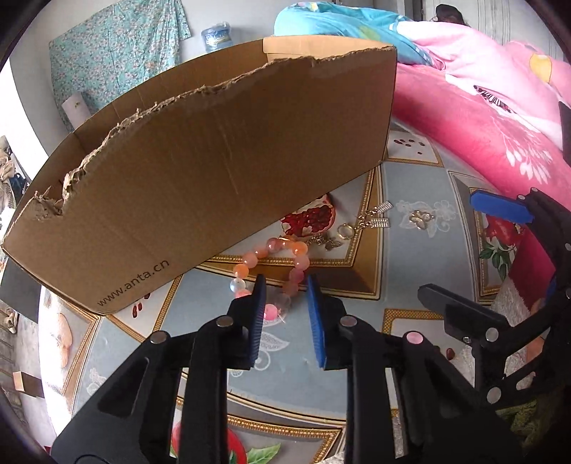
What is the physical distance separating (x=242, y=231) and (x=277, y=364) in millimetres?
92

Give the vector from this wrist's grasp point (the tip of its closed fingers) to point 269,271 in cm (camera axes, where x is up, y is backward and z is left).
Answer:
(0.6, -1.2, 1.2)

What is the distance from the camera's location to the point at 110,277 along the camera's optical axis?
0.109 metres

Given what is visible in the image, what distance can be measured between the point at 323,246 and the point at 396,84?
1.040ft

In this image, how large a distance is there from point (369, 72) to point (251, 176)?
104 mm

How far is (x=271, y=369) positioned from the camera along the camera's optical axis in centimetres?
10.4

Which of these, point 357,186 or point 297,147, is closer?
point 297,147

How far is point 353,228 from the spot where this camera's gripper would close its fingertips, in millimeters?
62

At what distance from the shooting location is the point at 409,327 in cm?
10.6

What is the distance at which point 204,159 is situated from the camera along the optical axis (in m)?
0.099

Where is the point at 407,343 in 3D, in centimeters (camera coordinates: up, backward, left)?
(-4.3, -6.3, -4.4)

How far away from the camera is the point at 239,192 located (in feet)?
0.418

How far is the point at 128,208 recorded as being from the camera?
0.090m

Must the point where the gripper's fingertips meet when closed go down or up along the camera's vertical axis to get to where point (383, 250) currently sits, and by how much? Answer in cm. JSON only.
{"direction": "up", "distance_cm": 1.9}

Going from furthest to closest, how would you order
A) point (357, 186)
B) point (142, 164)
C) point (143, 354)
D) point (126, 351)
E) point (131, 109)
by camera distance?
1. point (131, 109)
2. point (357, 186)
3. point (126, 351)
4. point (142, 164)
5. point (143, 354)

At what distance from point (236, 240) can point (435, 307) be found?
136 millimetres

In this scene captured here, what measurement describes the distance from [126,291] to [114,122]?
0.228 meters

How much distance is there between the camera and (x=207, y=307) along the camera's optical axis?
0.131m

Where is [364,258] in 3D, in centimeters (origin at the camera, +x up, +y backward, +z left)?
(-2.1, -13.9, -5.2)

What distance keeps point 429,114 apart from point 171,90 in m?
0.360

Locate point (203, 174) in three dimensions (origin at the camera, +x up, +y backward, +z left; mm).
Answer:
(27, -105, 43)

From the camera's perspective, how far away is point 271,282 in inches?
5.42

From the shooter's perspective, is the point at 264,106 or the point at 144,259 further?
the point at 144,259

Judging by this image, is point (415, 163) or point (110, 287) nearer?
point (110, 287)

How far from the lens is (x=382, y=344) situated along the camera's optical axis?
0.209 feet

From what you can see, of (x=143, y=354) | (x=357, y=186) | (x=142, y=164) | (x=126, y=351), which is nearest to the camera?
(x=143, y=354)

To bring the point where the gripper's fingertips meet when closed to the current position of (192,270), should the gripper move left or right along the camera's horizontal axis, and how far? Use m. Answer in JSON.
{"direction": "left", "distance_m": 0.070}
